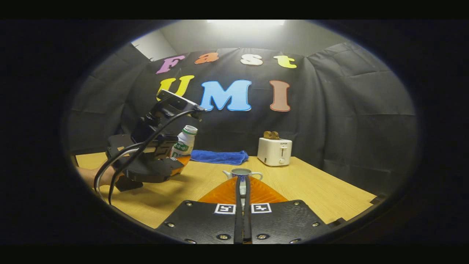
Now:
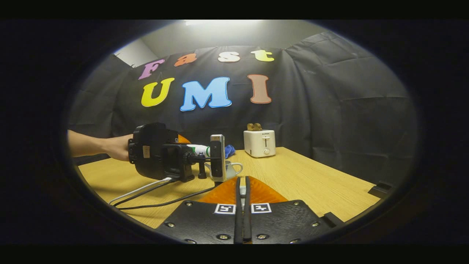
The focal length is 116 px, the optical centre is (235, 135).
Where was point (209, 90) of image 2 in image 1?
[229, 92]
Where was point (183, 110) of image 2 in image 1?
[200, 110]
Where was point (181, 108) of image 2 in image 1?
[198, 108]
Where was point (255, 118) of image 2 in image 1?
[273, 126]
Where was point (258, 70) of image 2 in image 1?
[280, 76]
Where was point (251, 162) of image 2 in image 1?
[265, 170]
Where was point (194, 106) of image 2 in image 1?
[211, 107]
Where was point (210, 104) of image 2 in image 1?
[229, 107]
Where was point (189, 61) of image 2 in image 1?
[210, 59]
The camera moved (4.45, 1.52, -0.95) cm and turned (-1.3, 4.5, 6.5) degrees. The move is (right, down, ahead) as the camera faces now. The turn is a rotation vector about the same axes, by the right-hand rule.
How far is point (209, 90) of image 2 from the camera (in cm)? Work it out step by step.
Same point in image 1: (229, 92)
Lens distortion: too large to triangulate
Depth: about 74.4 cm
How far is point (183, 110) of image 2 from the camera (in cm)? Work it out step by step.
Same point in image 1: (200, 110)
Lens distortion: too large to triangulate
Depth: about 74.4 cm
